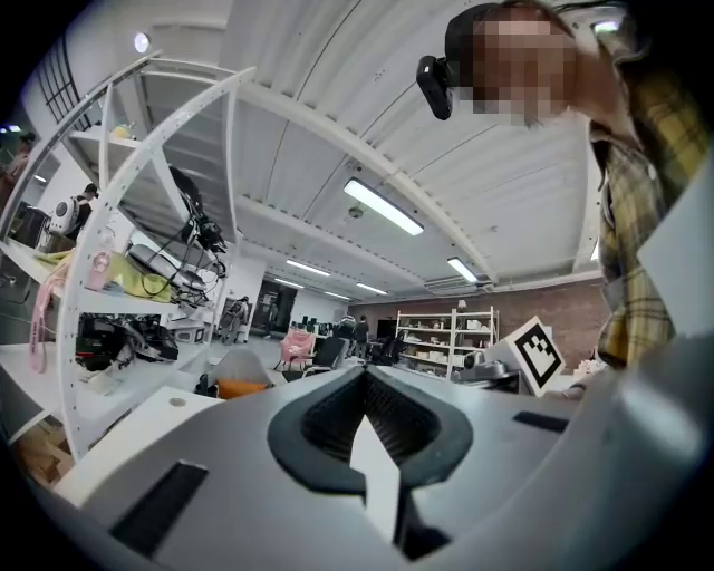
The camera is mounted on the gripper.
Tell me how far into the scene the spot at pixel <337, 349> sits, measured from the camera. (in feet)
6.5 feet

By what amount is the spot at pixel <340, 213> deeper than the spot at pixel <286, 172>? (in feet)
2.4 feet

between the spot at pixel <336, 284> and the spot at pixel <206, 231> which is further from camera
the spot at pixel <336, 284>

